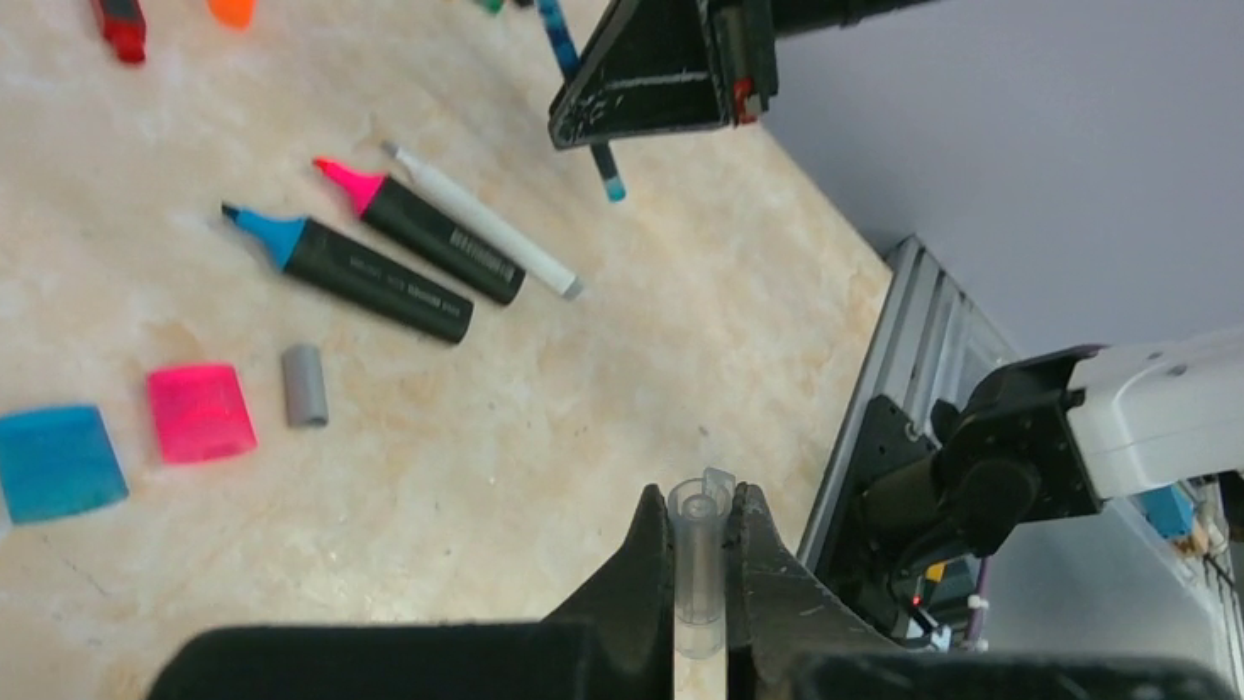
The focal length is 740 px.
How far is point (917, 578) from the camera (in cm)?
46.0
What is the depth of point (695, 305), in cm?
44.2
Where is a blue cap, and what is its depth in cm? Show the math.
Pixel: (60, 475)
Opposite edges: (41, 408), (72, 514)
Size in pixels = sqrt((72 - 41)^2 + (514 - 408)^2) = 110 px
Physical size: about 3.2 cm
Distance = focal length * physical size / size in pixels = 740 * 3.2 / 110 = 21.5 cm
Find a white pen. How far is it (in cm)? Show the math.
Pixel: (444, 190)
Opposite edges: (382, 144), (577, 293)
Size in pixels = sqrt((577 - 382)^2 + (293 - 144)^2) = 245 px
Physical size: about 11.4 cm
Distance = focal length * physical size / size in pixels = 740 * 11.4 / 245 = 34.4 cm
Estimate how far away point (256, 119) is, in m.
0.307
